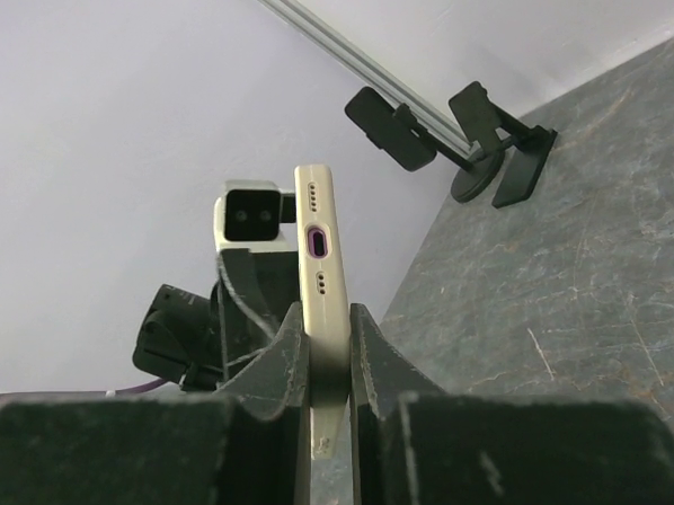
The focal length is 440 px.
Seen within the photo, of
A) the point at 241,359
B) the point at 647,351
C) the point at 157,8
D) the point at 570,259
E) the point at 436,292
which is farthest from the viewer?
the point at 157,8

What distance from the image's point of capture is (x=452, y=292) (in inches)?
23.40

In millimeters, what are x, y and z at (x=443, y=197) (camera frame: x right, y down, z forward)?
(215, -110, 885)

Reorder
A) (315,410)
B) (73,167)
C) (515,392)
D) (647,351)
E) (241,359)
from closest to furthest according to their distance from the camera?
1. (315,410)
2. (241,359)
3. (647,351)
4. (515,392)
5. (73,167)

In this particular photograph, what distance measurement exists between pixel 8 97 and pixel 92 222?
227 mm

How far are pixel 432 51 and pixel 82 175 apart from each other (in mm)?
608

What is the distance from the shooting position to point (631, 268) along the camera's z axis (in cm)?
35.9

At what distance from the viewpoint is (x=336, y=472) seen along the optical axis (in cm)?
59.5

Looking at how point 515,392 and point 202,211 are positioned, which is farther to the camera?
point 202,211

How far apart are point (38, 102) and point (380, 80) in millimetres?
582

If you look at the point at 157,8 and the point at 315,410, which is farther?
the point at 157,8

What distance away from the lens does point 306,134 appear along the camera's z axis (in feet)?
2.66

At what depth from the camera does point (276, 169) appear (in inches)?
31.18

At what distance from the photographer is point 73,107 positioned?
0.70 m

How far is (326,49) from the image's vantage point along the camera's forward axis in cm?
82.6

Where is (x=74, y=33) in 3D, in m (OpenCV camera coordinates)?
(-0.425, -0.356, 0.710)

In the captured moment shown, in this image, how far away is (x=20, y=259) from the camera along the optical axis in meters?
0.66

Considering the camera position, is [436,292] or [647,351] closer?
[647,351]

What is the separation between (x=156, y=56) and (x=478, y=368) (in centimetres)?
70.3

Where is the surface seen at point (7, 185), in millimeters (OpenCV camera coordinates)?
(-500, -102, 666)

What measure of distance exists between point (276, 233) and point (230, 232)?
0.04 m

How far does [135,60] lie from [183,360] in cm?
59.7

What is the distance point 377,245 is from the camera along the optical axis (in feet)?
2.74
